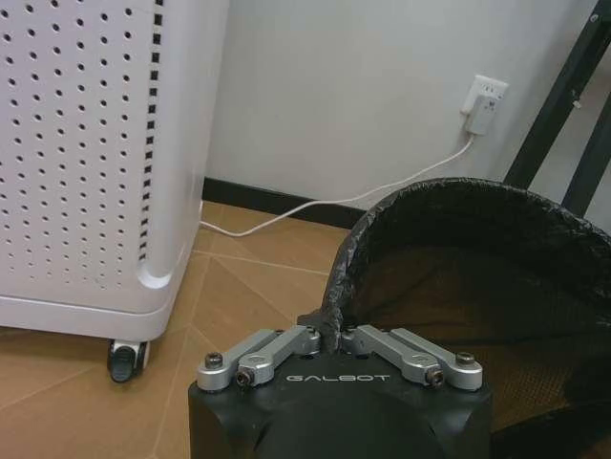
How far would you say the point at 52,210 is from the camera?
0.350 metres

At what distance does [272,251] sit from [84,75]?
0.546m

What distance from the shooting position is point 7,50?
285 mm

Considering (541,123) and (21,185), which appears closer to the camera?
(21,185)

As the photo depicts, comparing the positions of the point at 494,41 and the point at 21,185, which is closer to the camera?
the point at 21,185

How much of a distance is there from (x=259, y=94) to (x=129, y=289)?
0.569 m

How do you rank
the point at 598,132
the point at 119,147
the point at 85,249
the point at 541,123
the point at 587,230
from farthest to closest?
1. the point at 541,123
2. the point at 598,132
3. the point at 85,249
4. the point at 119,147
5. the point at 587,230

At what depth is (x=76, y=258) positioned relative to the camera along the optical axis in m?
0.377

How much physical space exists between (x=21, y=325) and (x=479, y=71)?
3.099ft

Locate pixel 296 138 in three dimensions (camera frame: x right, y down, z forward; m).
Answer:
(-0.028, -0.229, 0.879)

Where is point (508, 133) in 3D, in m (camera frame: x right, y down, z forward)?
(0.487, -0.251, 0.910)

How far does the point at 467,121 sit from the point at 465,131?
25 mm

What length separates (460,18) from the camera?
781 mm

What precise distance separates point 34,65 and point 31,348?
346mm

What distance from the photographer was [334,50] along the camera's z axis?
2.603 feet

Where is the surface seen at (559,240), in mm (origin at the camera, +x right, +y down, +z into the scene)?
(166, 3, 246)

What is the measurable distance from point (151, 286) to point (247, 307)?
0.245 m

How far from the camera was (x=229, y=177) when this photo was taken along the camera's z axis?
914mm

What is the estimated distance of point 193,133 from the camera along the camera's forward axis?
1.274 feet

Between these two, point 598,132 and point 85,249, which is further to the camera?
point 598,132

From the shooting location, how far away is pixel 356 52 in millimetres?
799

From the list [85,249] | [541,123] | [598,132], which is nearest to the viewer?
[85,249]

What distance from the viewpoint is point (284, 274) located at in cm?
74.0
